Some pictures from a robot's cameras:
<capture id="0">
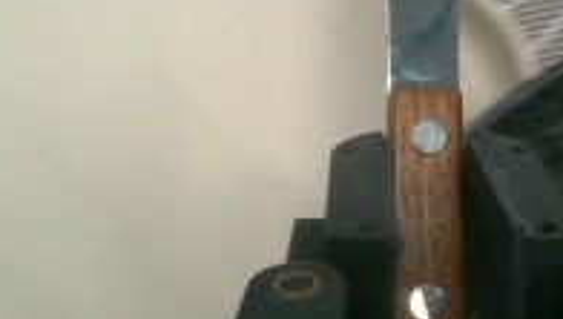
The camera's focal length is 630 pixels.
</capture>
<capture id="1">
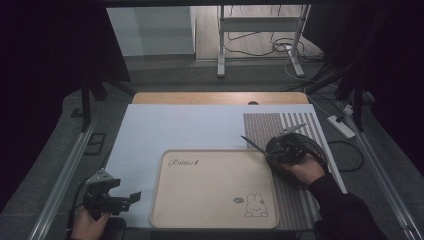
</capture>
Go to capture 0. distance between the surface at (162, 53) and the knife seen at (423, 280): 4.6 inches
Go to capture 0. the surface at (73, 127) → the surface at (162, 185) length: 1.3 inches
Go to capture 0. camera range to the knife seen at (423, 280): 3.5 inches
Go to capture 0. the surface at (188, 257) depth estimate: 6.4 inches
